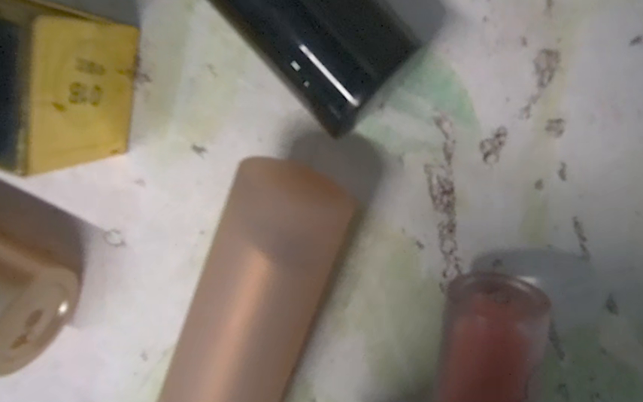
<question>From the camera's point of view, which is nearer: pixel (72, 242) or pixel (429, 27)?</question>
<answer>pixel (429, 27)</answer>
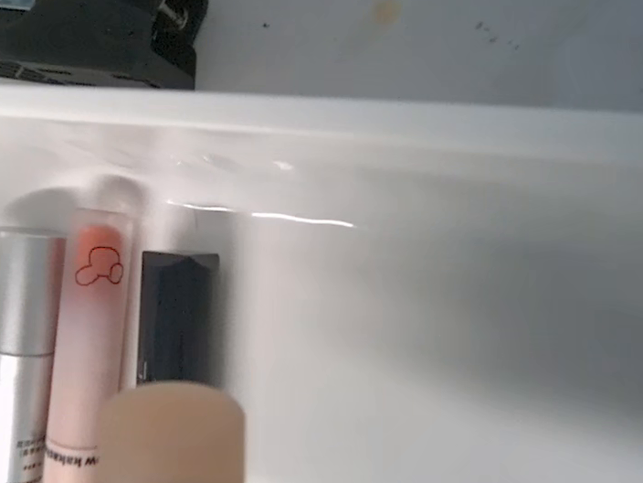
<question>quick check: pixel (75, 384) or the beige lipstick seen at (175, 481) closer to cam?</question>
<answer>the beige lipstick seen at (175, 481)</answer>
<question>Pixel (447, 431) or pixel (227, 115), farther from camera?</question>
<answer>pixel (447, 431)</answer>
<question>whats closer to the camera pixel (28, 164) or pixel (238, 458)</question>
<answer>pixel (238, 458)</answer>
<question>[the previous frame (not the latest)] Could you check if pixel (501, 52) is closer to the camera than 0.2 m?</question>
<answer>yes</answer>
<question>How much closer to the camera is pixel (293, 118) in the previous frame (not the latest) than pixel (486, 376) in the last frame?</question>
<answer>0.061 m</answer>
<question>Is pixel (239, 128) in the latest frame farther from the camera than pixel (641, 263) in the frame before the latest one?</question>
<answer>yes</answer>
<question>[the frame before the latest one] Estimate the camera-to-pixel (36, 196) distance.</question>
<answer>0.115 m</answer>
